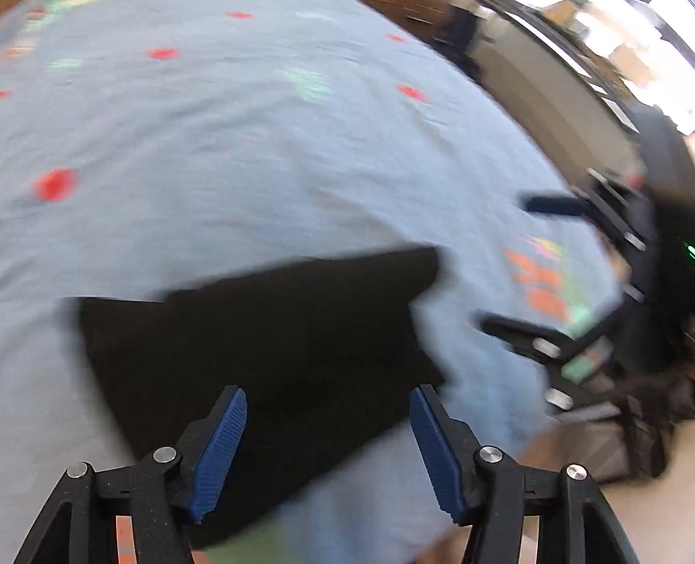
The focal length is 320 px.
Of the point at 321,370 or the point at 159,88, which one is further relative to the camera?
the point at 159,88

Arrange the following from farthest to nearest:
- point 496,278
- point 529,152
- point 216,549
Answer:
point 529,152 → point 496,278 → point 216,549

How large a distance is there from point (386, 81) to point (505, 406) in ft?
1.581

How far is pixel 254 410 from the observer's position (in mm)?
194

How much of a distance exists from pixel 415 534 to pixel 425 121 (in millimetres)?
490

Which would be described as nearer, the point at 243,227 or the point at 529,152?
the point at 243,227

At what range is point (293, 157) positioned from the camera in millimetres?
293

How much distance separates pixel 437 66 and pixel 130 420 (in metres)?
0.768

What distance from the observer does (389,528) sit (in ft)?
0.630

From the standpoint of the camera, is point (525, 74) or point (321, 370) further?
point (525, 74)

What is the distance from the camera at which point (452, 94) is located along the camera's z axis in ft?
1.632

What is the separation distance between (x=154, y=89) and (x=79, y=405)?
36.2cm

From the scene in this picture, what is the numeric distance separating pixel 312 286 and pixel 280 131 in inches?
7.34

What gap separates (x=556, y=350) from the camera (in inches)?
6.52

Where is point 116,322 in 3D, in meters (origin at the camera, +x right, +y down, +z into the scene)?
(-0.162, 0.026, 0.178)

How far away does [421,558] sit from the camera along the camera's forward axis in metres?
0.185

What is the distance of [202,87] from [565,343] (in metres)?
0.441

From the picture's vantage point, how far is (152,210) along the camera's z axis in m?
0.228

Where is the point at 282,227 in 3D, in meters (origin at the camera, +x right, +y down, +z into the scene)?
(-0.054, -0.047, 0.258)

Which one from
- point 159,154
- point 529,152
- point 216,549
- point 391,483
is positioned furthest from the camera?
point 529,152

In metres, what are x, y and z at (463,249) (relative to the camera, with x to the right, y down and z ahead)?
(0.122, -0.035, 0.317)

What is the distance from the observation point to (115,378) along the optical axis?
0.164 metres

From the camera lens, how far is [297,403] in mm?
205
